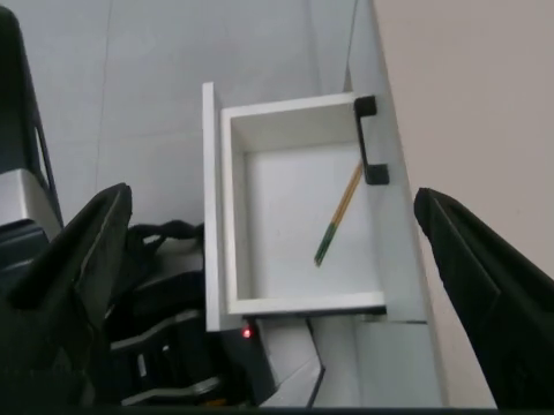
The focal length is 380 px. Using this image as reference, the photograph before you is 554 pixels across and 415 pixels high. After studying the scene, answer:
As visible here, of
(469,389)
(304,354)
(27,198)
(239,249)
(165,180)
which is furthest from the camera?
(165,180)

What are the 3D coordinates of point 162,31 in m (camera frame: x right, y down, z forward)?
(-0.405, -0.621, 1.283)

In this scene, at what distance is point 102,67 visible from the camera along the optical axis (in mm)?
1286

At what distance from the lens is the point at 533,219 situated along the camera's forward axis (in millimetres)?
254

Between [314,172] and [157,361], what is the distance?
1.674ft

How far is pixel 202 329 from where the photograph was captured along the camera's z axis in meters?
0.837

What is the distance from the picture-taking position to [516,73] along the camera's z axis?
283 millimetres

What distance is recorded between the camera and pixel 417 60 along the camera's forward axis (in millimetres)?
287

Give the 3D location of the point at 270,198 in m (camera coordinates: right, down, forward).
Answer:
(-0.013, -0.017, 0.709)

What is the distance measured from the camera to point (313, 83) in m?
1.131

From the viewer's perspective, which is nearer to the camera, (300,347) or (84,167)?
(300,347)

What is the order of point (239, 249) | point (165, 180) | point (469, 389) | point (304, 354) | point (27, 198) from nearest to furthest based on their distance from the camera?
1. point (469, 389)
2. point (27, 198)
3. point (239, 249)
4. point (304, 354)
5. point (165, 180)

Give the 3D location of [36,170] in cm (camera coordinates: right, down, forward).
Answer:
(-22.2, -3.5, 32.8)

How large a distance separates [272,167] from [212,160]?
19.3 cm

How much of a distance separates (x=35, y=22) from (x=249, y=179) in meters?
1.317

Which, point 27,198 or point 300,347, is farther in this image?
point 300,347

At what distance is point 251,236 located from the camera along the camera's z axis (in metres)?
0.692

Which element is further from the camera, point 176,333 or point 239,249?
point 176,333

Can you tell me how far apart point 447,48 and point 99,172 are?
1138 mm

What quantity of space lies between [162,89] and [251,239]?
2.542 feet

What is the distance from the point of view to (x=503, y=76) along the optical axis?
282 millimetres

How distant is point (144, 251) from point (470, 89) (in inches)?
27.36

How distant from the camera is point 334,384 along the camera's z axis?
0.902 m
